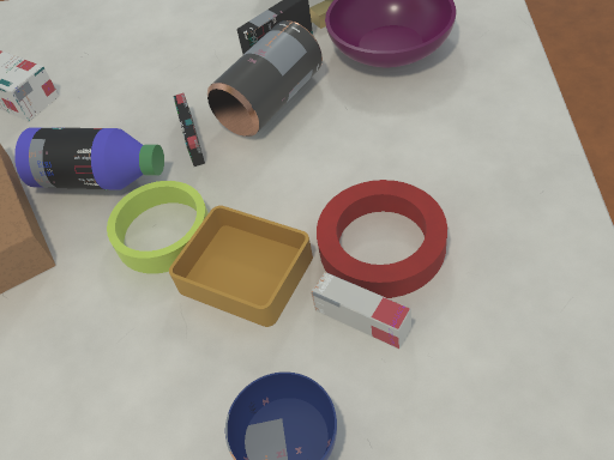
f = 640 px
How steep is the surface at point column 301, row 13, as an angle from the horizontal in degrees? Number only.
90
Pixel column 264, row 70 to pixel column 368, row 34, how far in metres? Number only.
0.17
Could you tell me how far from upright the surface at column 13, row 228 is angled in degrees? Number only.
90
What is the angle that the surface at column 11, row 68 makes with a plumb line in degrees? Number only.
90
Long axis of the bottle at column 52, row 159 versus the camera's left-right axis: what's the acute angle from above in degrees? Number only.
9
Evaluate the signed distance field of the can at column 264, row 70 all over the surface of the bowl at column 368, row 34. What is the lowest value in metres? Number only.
0.02
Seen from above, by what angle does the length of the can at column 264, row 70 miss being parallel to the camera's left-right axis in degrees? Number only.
55
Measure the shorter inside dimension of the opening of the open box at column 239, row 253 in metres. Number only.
0.08
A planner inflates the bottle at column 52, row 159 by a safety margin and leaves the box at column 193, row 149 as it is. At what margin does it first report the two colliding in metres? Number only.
0.02
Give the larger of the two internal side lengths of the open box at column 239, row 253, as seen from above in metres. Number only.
0.09
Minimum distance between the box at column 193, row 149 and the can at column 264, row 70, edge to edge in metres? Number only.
0.02
